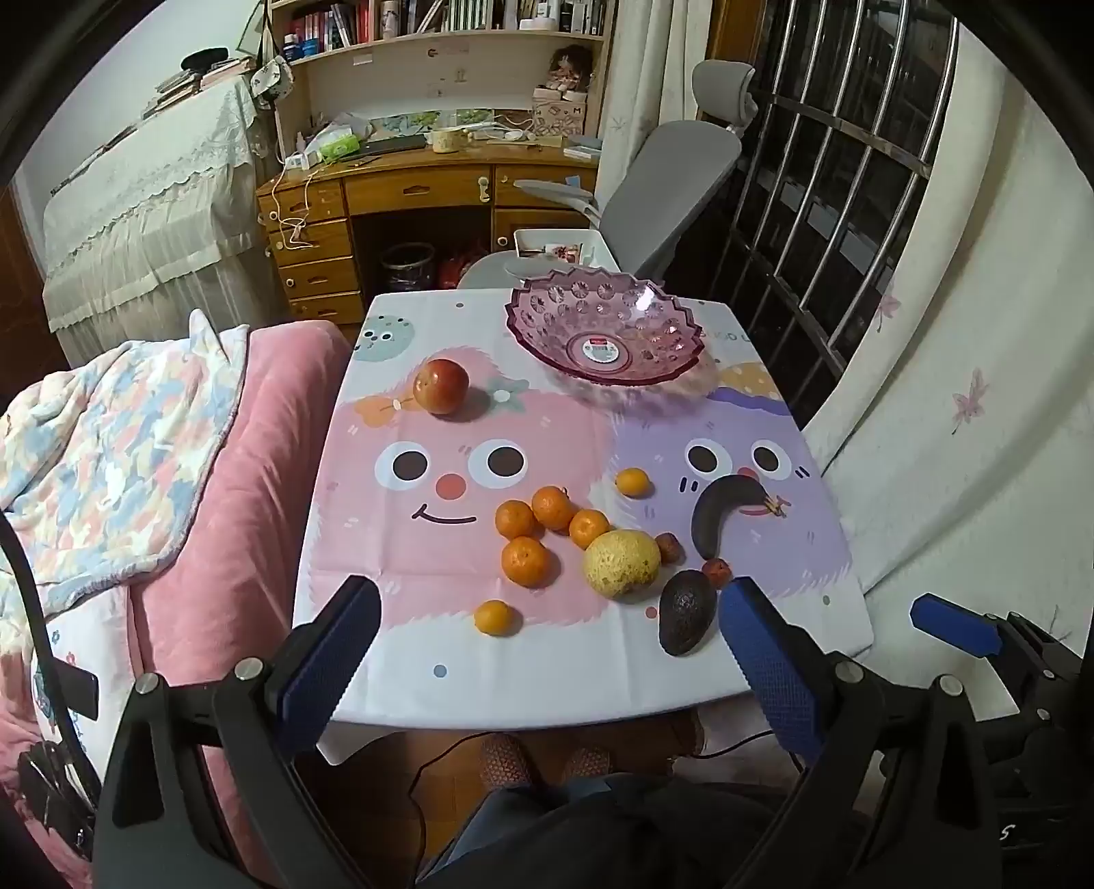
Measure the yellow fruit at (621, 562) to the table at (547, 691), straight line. approx. 14.0 cm
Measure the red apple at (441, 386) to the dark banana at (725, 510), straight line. approx. 37.7 cm
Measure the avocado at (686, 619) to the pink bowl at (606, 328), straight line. approx. 46.3 cm
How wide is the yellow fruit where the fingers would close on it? approx. 7.3 cm
